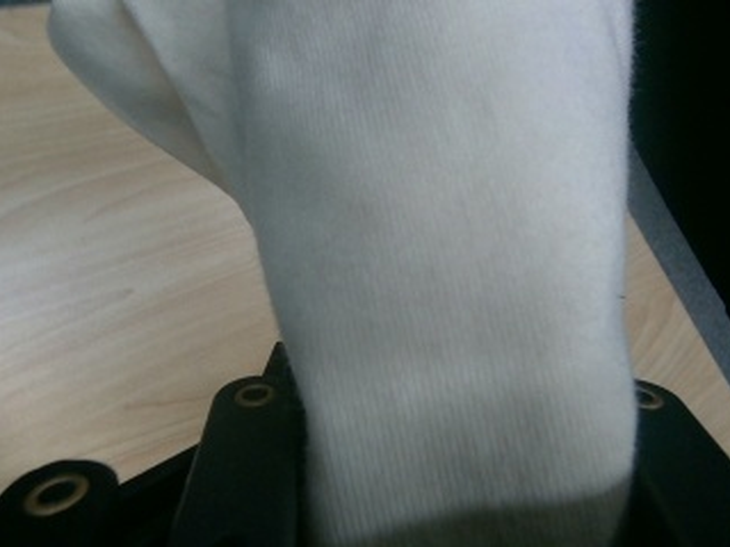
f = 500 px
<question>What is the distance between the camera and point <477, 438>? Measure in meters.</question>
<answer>0.063</answer>
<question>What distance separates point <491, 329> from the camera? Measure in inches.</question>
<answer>2.5</answer>
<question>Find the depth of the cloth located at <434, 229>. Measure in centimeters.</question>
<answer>6.3</answer>
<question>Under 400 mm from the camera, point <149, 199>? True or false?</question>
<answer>True</answer>
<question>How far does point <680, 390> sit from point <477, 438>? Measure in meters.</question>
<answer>0.404</answer>
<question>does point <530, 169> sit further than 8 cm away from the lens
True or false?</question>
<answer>False</answer>
